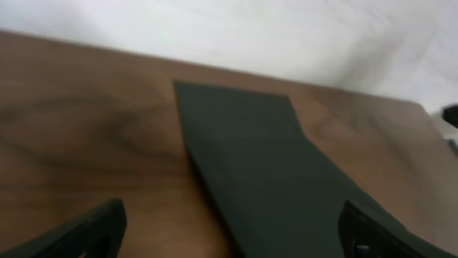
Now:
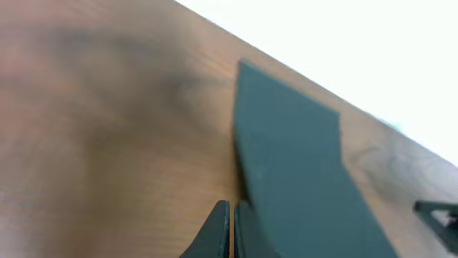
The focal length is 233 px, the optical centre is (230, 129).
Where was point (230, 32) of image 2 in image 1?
[155, 58]
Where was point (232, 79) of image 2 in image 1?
[171, 100]
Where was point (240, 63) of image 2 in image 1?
[174, 81]
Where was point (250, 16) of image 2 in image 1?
[170, 38]
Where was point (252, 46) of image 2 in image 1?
[182, 63]
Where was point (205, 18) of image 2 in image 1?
[126, 54]
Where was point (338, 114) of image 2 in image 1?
[287, 95]
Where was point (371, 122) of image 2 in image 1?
[323, 92]
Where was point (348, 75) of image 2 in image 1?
[284, 58]
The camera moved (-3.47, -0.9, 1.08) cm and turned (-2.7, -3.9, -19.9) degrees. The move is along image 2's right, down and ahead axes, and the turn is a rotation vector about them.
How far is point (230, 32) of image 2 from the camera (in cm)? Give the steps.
In image 1: (155, 58)
Lens distortion: small
With the camera's turn undone = (155, 58) rotated by (2.7, 3.9, 19.9) degrees = (201, 28)
Disparity in x = 201 − 230 = -29 px
Pixels from centre = 201 − 230 = -29 px
Depth = (focal length × move right − pixels from centre × move ahead) / disparity = (233 × (-3.47) − (-29) × 1.08) / (-29) = (-808.51 − (-31.32)) / (-29) = -777.19 / (-29) = 26.8 cm
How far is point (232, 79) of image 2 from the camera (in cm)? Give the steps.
In image 1: (171, 100)
Lens distortion: small
With the camera's turn undone = (171, 100) rotated by (2.7, 3.9, 19.9) degrees = (202, 74)
Disparity in x = 202 − 232 = -30 px
Pixels from centre = 202 − 230 = -28 px
Depth = (focal length × move right − pixels from centre × move ahead) / disparity = (233 × (-3.47) − (-28) × 1.08) / (-30) = (-808.51 − (-30.24)) / (-30) = -778.27 / (-30) = 25.9 cm
